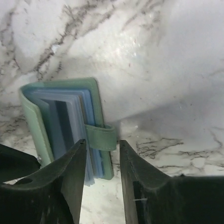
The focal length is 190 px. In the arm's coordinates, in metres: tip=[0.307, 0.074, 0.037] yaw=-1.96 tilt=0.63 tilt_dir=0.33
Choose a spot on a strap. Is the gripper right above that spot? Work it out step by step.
Strap: at (102, 134)
Where the gripper would land: (113, 134)
Error right in the image ≈ -0.008 m
Error up in the image ≈ 0.000 m
Image right, in the arm's axes = (cos(yaw), sin(yaw)) = (cos(-1.96), sin(-1.96)) = (-0.379, -0.925)
Image up, in the arm's axes = (-sin(yaw), cos(yaw)) = (0.925, -0.379)
Move = error right * image right + error up * image up = -0.008 * (-0.379, -0.925) + 0.000 * (0.925, -0.379) = (0.003, 0.007) m
Goal = tip + move = (0.307, 0.074) + (0.003, 0.007) = (0.310, 0.081) m
Distance to move = sqrt(0.003^2 + 0.007^2) = 0.008 m
Lined up (within 0.02 m)? 0.008 < 0.02, so yes
